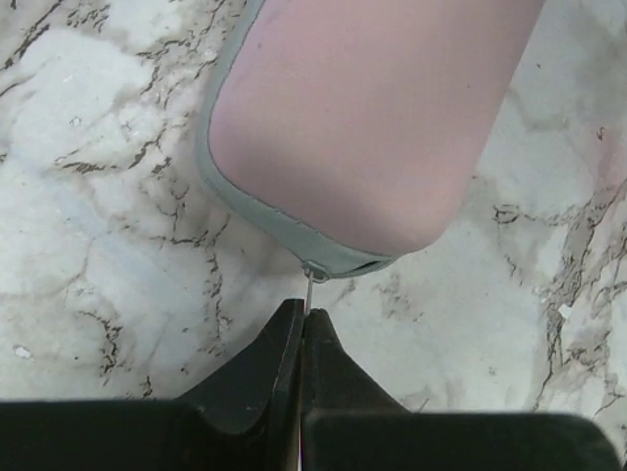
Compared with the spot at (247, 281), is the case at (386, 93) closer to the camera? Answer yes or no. yes
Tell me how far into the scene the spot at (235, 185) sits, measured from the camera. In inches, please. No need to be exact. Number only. 5
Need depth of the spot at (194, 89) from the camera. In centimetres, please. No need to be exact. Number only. 16
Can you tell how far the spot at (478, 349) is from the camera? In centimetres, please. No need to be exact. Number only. 20
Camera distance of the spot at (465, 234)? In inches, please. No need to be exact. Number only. 8
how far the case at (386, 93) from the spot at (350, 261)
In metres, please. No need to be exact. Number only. 0.05
